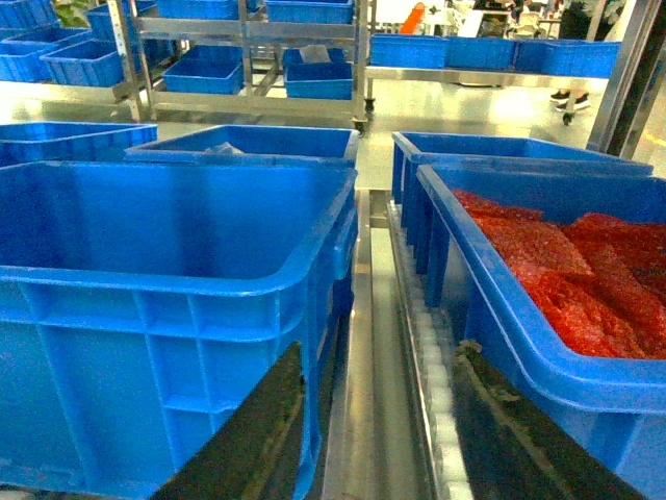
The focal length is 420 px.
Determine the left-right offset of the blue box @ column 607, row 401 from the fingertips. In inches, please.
Roughly 4 inches to the right for the blue box @ column 607, row 401.
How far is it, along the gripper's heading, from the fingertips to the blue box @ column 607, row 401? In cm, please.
That'd be 4 centimetres.
